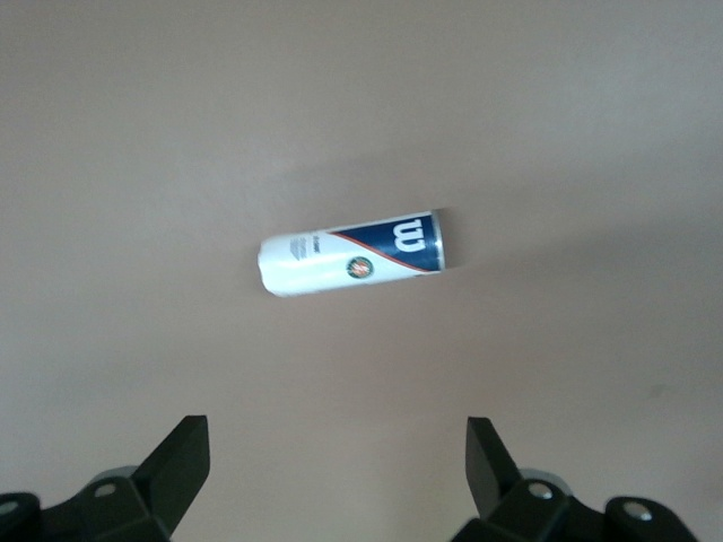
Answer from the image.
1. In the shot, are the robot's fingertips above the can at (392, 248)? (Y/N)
N.
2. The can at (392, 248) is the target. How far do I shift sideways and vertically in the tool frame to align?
1.6 inches to the right, then 2.5 inches up.
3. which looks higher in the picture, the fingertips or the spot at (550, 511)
The fingertips.
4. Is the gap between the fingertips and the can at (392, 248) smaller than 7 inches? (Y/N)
N.
